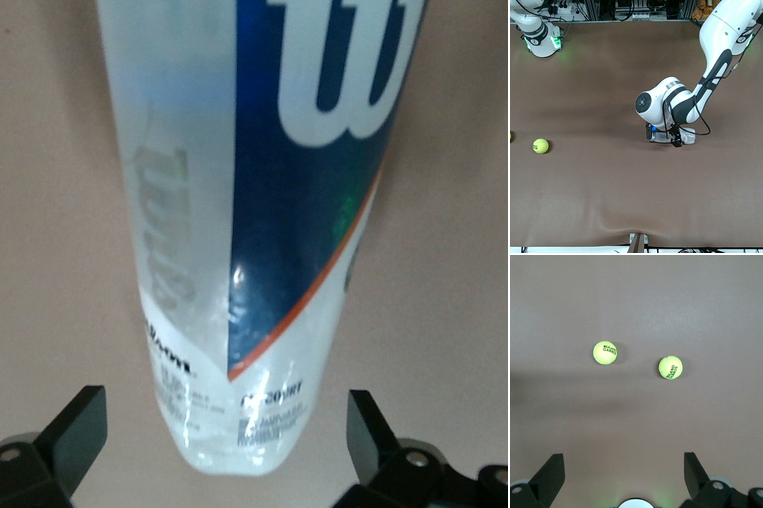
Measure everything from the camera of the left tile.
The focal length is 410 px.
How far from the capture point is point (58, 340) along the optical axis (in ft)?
0.772

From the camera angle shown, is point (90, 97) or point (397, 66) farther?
point (90, 97)

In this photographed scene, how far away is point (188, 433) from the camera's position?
0.158 metres

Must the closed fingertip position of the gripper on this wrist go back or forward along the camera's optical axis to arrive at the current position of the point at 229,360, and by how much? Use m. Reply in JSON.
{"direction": "back", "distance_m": 0.041}

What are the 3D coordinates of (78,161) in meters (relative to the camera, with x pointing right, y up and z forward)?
(-0.071, 0.037, 0.165)

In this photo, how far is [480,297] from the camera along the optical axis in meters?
0.202

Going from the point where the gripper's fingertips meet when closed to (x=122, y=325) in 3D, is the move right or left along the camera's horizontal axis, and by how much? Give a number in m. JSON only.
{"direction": "left", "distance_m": 0.062}

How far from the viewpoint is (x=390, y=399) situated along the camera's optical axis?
26.0cm

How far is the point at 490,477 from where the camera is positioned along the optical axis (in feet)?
0.313

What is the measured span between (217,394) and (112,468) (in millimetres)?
263

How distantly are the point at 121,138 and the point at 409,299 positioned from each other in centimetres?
16.1

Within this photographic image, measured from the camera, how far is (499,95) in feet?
0.469

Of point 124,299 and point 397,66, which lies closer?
point 397,66

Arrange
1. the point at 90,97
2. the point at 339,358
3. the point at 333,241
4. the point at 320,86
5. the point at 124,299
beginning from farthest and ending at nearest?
the point at 339,358, the point at 124,299, the point at 90,97, the point at 333,241, the point at 320,86

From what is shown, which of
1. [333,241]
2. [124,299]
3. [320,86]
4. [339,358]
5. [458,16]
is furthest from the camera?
[339,358]

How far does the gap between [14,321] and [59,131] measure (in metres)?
0.125

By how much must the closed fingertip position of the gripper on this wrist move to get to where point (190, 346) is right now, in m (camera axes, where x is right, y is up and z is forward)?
(-0.008, 0.036, -0.040)

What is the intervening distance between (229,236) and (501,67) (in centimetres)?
11.5

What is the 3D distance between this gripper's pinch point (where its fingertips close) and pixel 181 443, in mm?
25

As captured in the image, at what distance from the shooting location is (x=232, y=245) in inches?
3.80

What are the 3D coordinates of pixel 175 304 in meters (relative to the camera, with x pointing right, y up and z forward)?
(-0.022, -0.014, 0.116)

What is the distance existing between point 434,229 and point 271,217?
0.115 m

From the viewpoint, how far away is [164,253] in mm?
106

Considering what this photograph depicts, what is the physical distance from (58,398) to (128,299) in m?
0.118

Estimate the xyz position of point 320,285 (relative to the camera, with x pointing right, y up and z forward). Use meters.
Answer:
(0.018, -0.008, 0.109)

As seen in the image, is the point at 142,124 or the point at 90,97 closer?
the point at 142,124

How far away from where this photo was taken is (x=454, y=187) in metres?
0.166
